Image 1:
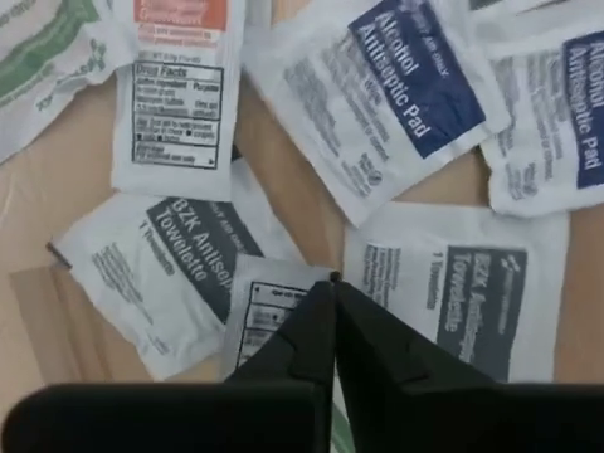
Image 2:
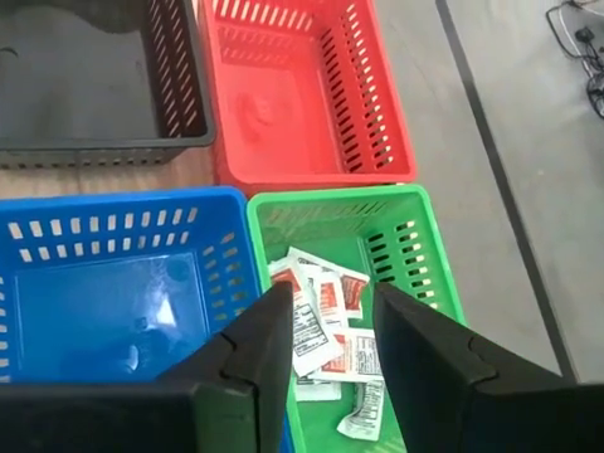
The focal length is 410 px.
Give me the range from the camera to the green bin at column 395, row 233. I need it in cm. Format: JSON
{"value_cm": 25.4}
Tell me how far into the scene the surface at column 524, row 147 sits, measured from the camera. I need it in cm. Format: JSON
{"value_cm": 185.2}
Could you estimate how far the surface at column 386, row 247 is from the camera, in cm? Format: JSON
{"value_cm": 26.0}
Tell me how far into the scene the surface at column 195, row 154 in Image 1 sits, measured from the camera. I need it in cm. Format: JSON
{"value_cm": 10.2}
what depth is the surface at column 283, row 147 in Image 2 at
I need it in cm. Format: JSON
{"value_cm": 27.2}
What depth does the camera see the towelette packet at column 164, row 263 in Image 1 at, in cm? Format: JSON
{"value_cm": 10.6}
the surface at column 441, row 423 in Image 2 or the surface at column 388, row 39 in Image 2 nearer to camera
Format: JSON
{"value": "surface at column 441, row 423 in Image 2"}
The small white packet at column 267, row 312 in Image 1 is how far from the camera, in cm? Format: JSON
{"value_cm": 10.9}
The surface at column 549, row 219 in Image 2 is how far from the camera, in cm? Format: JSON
{"value_cm": 177.4}
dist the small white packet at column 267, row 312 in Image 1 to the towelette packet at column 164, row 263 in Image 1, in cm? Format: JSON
{"value_cm": 3.0}
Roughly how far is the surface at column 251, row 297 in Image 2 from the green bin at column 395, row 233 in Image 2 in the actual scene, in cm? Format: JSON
{"value_cm": 11.1}
